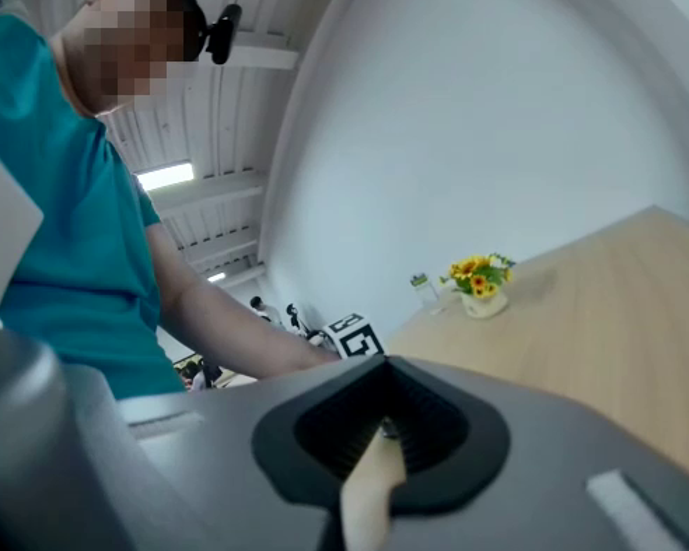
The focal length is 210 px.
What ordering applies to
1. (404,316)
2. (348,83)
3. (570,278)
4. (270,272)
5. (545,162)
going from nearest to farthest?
(570,278) < (545,162) < (348,83) < (404,316) < (270,272)

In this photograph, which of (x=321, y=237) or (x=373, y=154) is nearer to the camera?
(x=373, y=154)

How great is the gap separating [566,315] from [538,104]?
706mm

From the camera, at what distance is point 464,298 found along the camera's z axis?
0.53m

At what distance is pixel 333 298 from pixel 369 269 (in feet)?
2.73

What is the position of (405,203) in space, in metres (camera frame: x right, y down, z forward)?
(0.323, -0.392, 1.068)

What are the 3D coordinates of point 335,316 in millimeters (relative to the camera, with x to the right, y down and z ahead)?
(-112, 485, 2496)

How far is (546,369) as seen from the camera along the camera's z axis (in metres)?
0.21

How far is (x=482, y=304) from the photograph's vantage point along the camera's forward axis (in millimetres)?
468

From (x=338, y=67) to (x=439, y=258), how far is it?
137.9cm

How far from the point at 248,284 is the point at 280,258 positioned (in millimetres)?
2123

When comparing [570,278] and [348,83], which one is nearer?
[570,278]

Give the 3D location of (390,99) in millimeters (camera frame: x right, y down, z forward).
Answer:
(199, -898, 856)

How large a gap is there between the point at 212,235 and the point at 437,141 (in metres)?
4.05

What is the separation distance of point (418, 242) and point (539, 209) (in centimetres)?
64.1

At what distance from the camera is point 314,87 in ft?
4.16

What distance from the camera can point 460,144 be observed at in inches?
27.10

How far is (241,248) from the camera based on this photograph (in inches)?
171.09

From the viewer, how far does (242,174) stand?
2.51m

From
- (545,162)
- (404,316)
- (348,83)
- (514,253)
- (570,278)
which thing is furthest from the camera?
(404,316)

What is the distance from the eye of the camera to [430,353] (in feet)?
1.64

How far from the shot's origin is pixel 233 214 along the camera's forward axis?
339.2 cm

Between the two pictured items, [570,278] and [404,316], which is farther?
[404,316]
